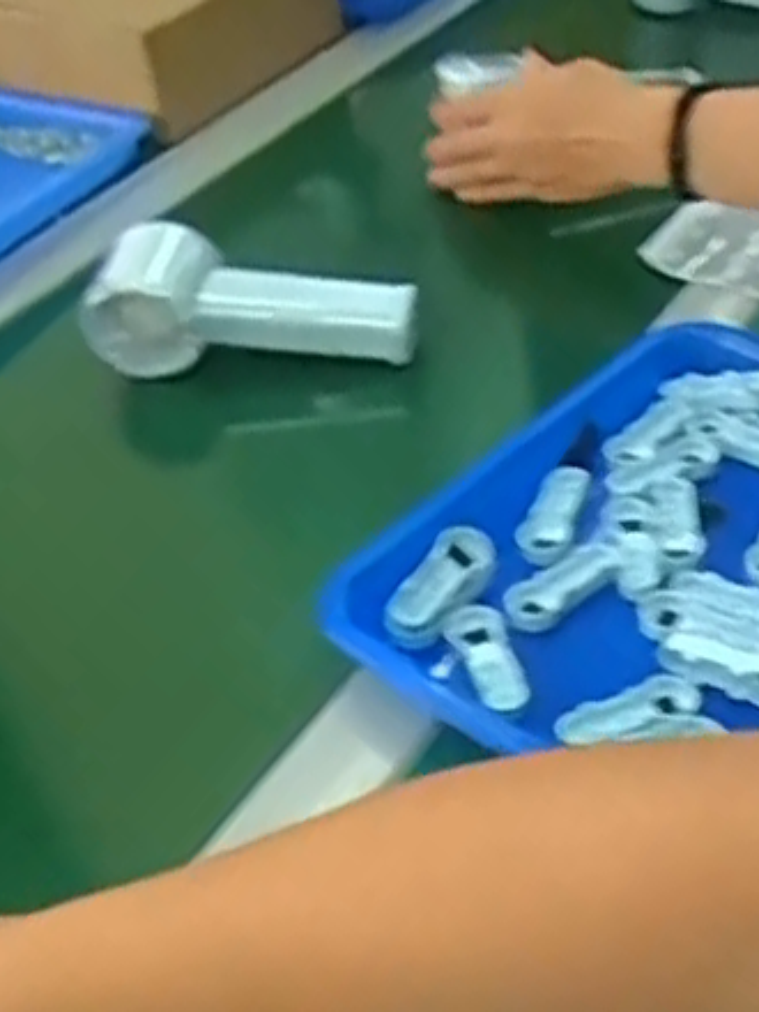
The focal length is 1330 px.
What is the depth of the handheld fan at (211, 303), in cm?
64.1
